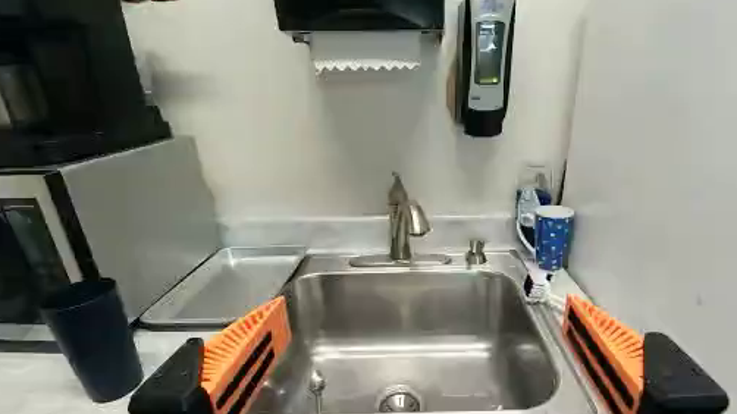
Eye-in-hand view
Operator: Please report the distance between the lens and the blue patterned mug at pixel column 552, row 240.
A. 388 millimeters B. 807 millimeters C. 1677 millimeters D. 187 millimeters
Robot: B
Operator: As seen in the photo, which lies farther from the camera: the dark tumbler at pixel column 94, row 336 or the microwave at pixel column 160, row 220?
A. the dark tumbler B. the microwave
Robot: B
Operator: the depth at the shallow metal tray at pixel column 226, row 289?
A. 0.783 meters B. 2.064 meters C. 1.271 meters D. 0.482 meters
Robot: A
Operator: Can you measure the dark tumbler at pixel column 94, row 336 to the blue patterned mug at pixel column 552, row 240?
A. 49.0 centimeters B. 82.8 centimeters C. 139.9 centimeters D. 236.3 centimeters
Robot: B
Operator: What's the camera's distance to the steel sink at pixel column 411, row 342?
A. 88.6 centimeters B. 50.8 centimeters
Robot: A
